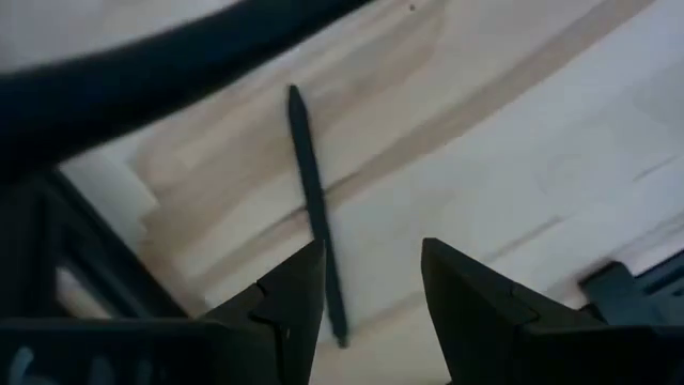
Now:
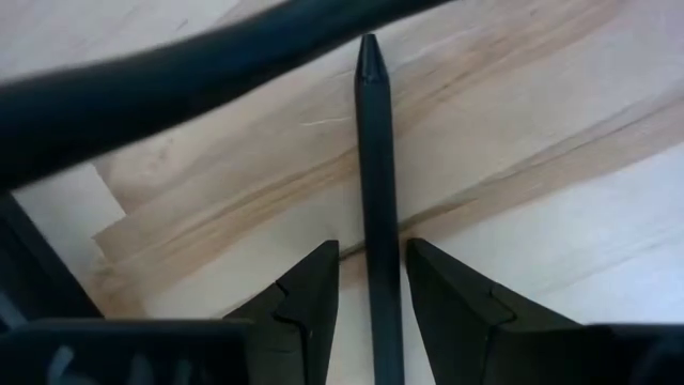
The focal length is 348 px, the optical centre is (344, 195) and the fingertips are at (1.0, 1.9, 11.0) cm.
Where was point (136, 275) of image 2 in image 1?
[168, 241]
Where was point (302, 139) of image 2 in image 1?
[262, 145]
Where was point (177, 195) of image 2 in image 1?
[190, 187]
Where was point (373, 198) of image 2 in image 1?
[305, 174]
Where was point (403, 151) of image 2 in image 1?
[323, 144]
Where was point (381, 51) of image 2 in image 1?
[299, 92]
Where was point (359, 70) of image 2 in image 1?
[288, 104]
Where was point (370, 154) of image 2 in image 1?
[301, 152]
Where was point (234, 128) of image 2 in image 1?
[220, 143]
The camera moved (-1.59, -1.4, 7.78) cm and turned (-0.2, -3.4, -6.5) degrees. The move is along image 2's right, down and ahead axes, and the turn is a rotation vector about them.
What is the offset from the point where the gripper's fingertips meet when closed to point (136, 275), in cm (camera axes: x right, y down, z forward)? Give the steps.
Match in image 1: (168, 241)
Lens distortion: small
Corrected for the turn = (168, 241) rotated by (0.2, 3.4, 6.5) degrees = (189, 220)
Parallax in y = 220 - 275 = -55 px
Pixels from centre = 220 - 195 = 25 px
Depth = (focal length · move down - pixels from centre · move ahead) / parallax = (348 · (-1.4) - 25 · 7.78) / (-55) = (-487.2 - 194.5) / (-55) = -681.7 / (-55) = 12.4 cm
Right of the camera = (x - centre x) · depth / focal length = (136 - 344) · 12.4 / 348 = -7.4 cm
Down from the camera = (y - centre y) · depth / focal length = (275 - 195) · 12.4 / 348 = 2.9 cm
Offset = (right, down, depth) - fingertips = (-7.4, 2.9, 12.4) - (1.0, 1.9, 11.0) = (-8.4, 1.0, 1.4) cm
Between the fingers? no
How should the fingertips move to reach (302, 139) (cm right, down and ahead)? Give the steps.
Match in image 1: (262, 145)
Lens distortion: small
Corrected for the turn = (262, 145) rotated by (0.2, 3.4, 6.5) degrees = (290, 137)
Parallax in x = 290 - 302 = -12 px
Pixels from centre = 290 - 344 = -54 px
Depth = (focal length · move right - pixels from centre · move ahead) / parallax = (348 · (-1.59) - (-54) · 7.78) / (-12) = (-553.32 - (-420.12)) / (-12) = -133.2 / (-12) = 11.1 cm
Right of the camera = (x - centre x) · depth / focal length = (302 - 344) · 11.1 / 348 = -1.3 cm
Down from the camera = (y - centre y) · depth / focal length = (139 - 195) · 11.1 / 348 = -1.8 cm
Offset = (right, down, depth) - fingertips = (-1.3, -1.8, 11.1) - (1.0, 1.9, 11.0) = (-2.3, -3.7, 0.1) cm
Between the fingers? no
